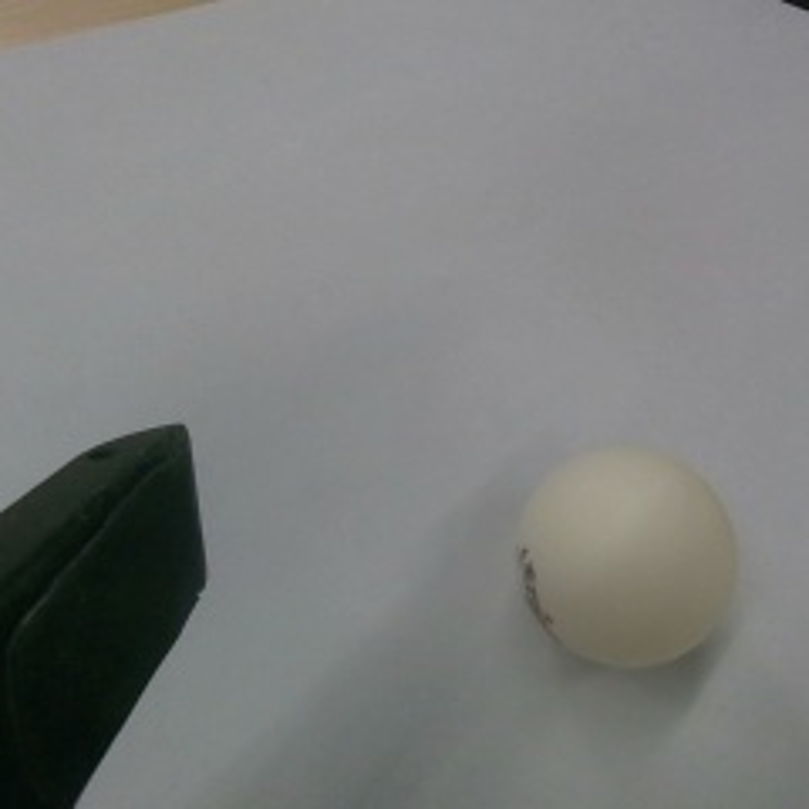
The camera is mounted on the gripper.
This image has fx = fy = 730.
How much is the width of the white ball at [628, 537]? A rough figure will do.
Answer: 0.04 meters or so.
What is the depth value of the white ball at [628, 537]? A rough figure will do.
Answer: The white ball at [628, 537] sits about 0.12 meters away.
